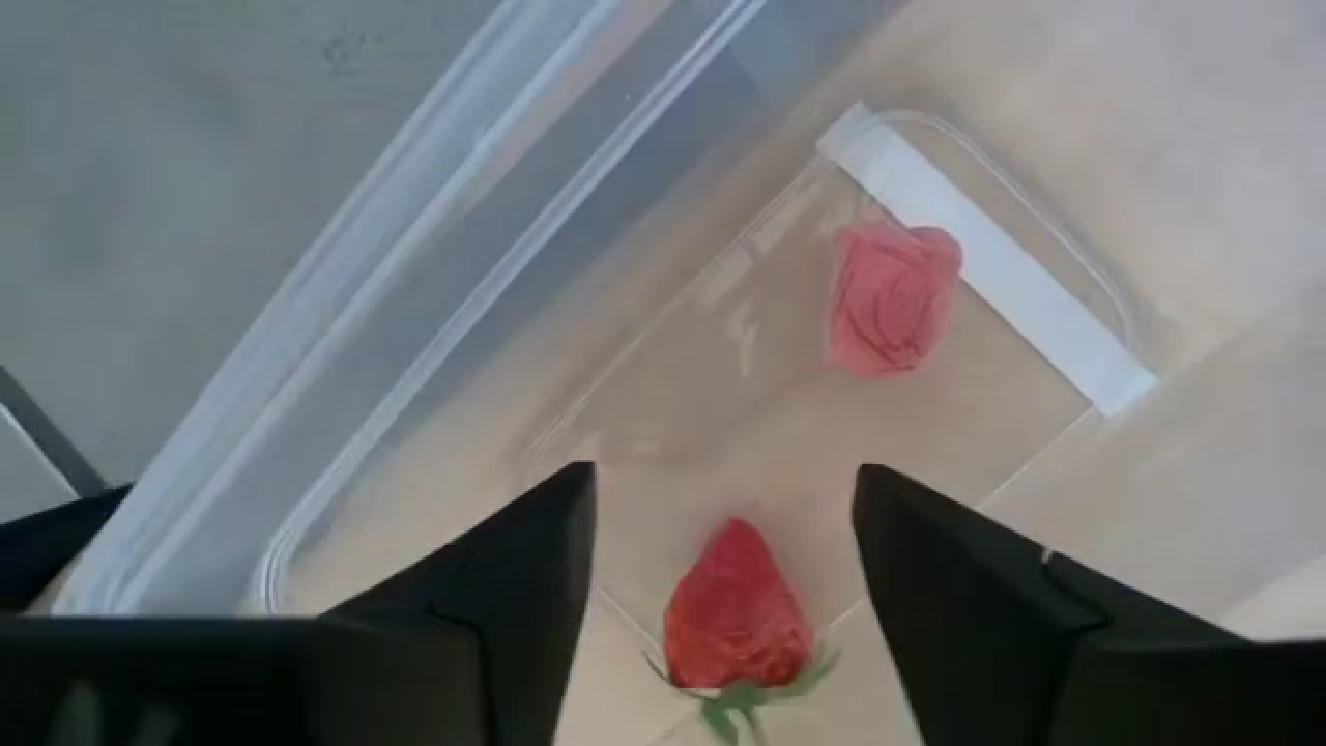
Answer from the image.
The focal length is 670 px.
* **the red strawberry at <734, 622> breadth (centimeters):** 2.8
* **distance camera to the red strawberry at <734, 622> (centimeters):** 14.8
